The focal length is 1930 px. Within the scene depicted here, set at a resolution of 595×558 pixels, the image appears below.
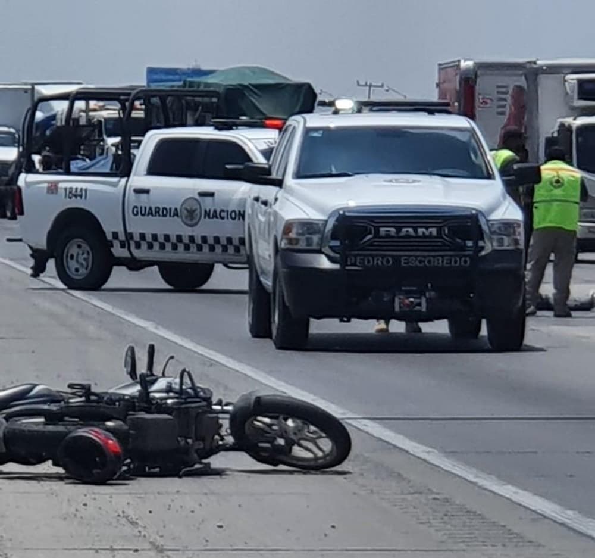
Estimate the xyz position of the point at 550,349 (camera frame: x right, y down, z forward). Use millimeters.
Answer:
(2196, 616, 16781)

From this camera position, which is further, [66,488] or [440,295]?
[440,295]

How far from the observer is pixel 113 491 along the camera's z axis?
359 inches

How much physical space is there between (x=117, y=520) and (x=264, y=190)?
30.2ft

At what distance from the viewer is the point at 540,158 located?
31.2 metres

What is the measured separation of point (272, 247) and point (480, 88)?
16.7 meters

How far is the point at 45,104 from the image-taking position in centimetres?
5262

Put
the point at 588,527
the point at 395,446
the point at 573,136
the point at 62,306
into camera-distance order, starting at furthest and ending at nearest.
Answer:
the point at 573,136
the point at 62,306
the point at 395,446
the point at 588,527

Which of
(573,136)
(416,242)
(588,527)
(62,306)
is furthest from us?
(573,136)

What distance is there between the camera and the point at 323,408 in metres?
12.2

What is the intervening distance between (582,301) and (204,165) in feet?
15.1

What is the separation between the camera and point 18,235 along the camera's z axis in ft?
121

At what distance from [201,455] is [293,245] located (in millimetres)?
6141

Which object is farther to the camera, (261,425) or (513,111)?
(513,111)

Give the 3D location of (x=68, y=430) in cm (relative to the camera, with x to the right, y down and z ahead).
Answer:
(-109, 72, 917)

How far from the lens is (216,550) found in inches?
310

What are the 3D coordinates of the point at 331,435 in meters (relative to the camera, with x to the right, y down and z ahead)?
(0.17, 0.78, 9.63)

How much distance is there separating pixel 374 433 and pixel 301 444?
1.60 metres

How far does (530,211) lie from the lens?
20.6 metres

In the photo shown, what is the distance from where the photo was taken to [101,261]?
75.7 ft

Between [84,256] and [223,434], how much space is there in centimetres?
1348

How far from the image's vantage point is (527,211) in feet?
67.6
